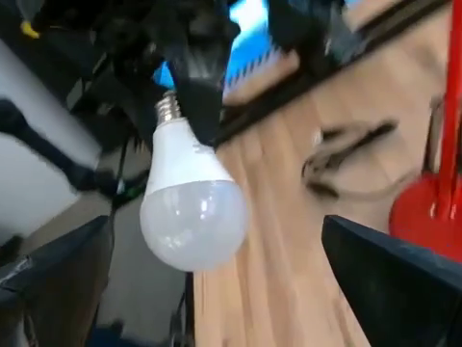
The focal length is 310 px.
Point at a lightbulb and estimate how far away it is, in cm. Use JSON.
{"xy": [194, 217], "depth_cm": 14.2}
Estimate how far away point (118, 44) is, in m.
0.205
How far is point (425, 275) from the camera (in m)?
0.064
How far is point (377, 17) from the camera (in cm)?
59.4
